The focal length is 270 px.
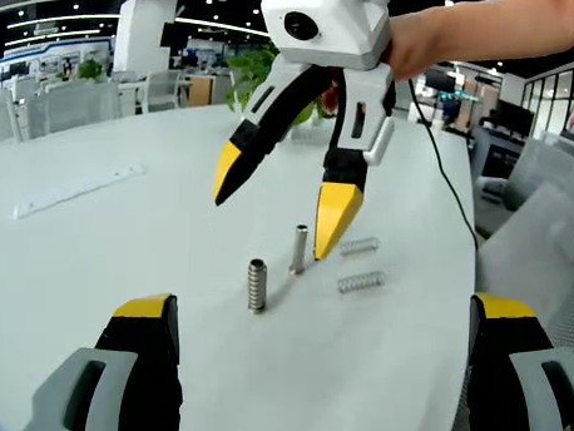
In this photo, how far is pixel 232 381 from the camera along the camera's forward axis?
6.79 inches

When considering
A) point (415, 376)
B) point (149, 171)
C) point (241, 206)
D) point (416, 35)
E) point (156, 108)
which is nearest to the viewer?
point (416, 35)

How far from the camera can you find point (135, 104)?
248.8cm

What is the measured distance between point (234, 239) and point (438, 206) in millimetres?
396

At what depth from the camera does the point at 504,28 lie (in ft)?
0.434

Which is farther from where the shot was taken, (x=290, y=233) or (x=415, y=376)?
(x=290, y=233)

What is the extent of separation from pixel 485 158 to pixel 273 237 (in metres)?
2.648

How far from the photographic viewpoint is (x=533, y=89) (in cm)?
317.8

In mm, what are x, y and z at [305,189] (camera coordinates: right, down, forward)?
(33, -47, 477)

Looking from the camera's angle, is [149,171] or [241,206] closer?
[241,206]

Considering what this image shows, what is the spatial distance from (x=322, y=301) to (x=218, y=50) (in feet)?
22.799

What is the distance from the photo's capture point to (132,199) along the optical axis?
1.236 feet

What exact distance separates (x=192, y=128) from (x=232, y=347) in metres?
0.746

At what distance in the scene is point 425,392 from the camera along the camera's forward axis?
0.527 feet

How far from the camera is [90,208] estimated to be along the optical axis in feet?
1.100

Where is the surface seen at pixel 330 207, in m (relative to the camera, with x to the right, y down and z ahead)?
(0.025, -0.005, 0.152)

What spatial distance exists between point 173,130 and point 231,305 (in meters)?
0.676

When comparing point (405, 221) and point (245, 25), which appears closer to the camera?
point (405, 221)

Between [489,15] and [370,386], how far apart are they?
342mm

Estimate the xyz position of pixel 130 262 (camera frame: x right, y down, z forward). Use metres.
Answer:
(-0.180, 0.058, 0.264)

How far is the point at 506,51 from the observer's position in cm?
15.1

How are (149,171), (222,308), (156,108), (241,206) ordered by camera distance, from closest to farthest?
(222,308) → (241,206) → (149,171) → (156,108)

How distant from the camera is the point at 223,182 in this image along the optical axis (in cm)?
19.0
